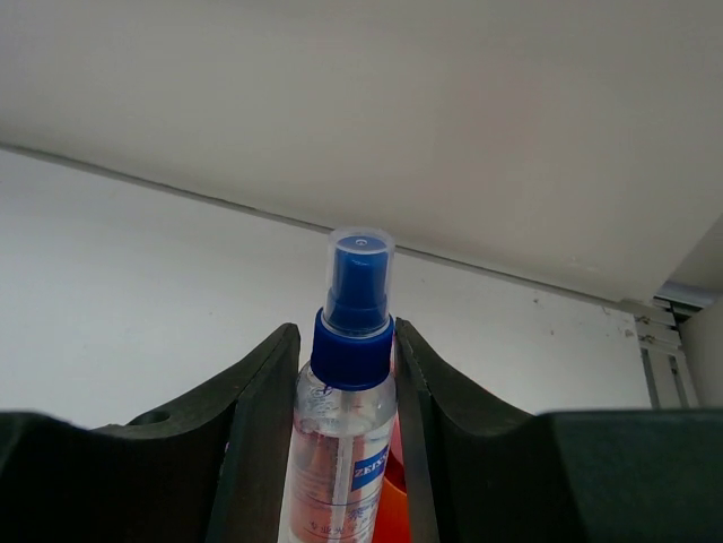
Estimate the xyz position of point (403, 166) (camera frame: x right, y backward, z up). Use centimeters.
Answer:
(4.5, -49.6, 11.9)

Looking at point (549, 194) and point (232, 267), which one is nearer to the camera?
point (549, 194)

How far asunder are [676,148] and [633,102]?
62 millimetres

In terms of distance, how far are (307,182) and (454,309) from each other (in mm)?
234

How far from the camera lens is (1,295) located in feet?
1.459

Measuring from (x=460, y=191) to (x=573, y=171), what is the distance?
115mm

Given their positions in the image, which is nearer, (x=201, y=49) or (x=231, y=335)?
(x=231, y=335)

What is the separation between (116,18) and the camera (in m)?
0.479

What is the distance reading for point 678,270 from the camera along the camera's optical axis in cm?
50.1

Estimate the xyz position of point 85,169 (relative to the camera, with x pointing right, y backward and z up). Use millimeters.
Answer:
(-390, -619, 148)

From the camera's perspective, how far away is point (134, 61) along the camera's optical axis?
0.508m

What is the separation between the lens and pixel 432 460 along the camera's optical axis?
6.5 centimetres

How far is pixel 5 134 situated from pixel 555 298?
79.7 cm

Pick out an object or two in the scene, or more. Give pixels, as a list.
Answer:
- clear blue-capped spray bottle [340, 454]

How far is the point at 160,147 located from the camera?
58.0 centimetres

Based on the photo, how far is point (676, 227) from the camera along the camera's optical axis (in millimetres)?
452

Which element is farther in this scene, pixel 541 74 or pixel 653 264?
pixel 653 264

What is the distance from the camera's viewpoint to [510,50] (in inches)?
15.31
